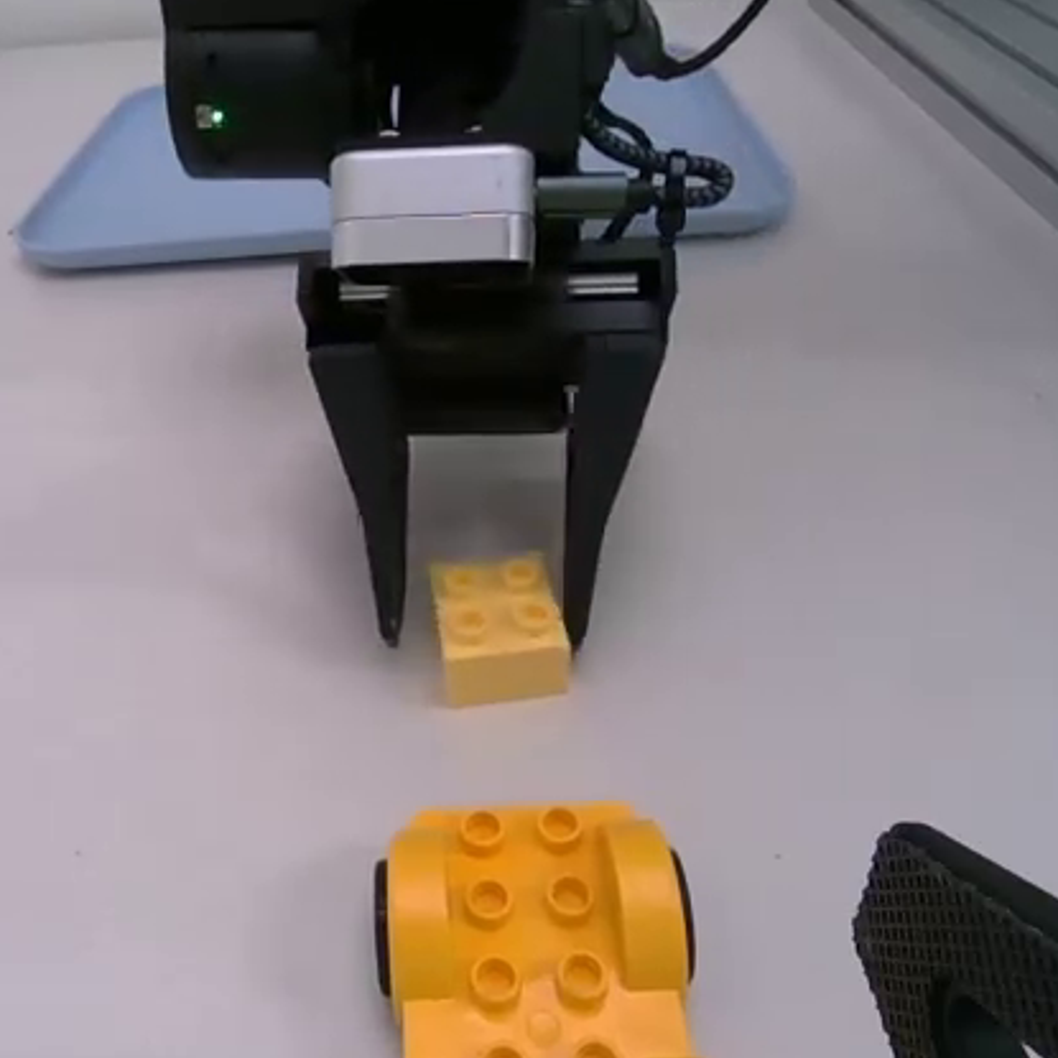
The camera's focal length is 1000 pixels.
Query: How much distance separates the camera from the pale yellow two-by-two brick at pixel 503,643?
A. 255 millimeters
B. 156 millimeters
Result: A
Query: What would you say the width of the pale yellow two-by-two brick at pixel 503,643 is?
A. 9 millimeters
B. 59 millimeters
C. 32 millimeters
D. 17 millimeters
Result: C
